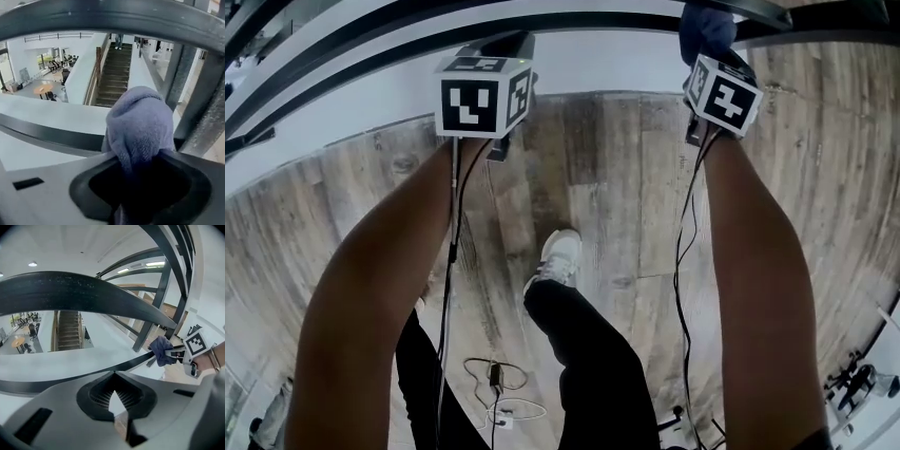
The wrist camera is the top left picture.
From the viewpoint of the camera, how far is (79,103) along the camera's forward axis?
314.9 cm

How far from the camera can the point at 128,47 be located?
479.2 cm

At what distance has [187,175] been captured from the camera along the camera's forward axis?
85 mm

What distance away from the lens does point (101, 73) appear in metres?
4.46

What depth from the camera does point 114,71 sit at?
4461 millimetres

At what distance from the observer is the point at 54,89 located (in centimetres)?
643.2

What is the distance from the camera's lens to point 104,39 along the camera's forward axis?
4.21 metres

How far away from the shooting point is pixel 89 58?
328.3 centimetres

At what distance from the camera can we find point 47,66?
30.382 feet
